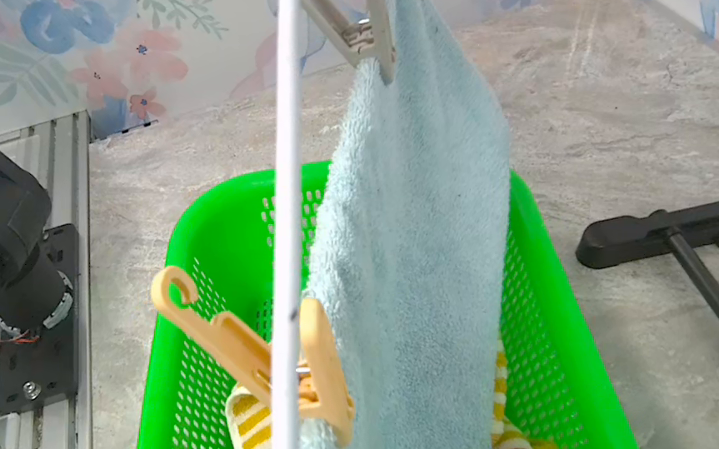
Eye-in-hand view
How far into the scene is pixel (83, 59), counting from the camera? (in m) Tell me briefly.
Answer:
Estimated at 0.679 m.
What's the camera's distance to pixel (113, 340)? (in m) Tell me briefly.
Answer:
Estimated at 0.471 m.
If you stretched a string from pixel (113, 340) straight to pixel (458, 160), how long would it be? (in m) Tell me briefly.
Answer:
Approximately 0.343 m.
